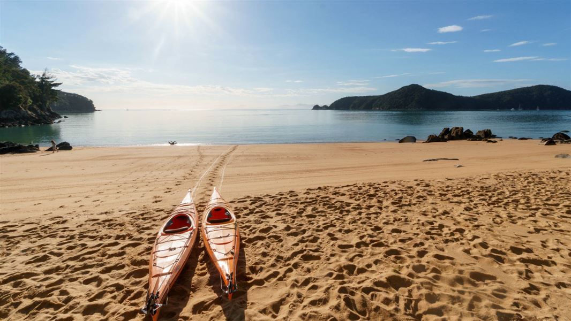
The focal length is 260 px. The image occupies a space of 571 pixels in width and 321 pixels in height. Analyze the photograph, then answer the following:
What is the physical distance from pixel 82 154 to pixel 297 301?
22869 mm

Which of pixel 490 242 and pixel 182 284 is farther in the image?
pixel 490 242

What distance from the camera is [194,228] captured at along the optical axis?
618 cm

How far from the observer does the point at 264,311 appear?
3.88 meters

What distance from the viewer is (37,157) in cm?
1914

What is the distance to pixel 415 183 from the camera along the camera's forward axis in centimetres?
1037

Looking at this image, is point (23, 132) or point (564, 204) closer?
point (564, 204)

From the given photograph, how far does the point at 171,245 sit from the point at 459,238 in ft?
20.2

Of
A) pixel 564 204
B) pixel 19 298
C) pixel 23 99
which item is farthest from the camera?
pixel 23 99

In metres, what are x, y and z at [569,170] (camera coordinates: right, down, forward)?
(12.77, 0.45, 11.75)

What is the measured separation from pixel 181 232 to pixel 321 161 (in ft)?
39.1

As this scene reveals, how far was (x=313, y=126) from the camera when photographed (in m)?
61.6

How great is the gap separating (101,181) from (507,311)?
1426cm

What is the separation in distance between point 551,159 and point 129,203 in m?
22.2

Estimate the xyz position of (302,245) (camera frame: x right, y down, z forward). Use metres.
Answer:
(0.38, 1.86, 5.71)

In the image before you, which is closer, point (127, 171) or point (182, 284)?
point (182, 284)

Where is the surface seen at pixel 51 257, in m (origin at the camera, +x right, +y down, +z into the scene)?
(-4.90, 2.03, 5.45)

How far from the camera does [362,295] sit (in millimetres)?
4078

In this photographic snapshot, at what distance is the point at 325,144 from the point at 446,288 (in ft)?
77.0

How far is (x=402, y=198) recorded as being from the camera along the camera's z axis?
845cm

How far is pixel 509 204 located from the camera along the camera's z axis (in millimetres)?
7609

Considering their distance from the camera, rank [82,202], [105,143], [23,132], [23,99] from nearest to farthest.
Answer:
1. [82,202]
2. [105,143]
3. [23,132]
4. [23,99]

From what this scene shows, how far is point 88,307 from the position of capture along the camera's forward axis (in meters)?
4.06
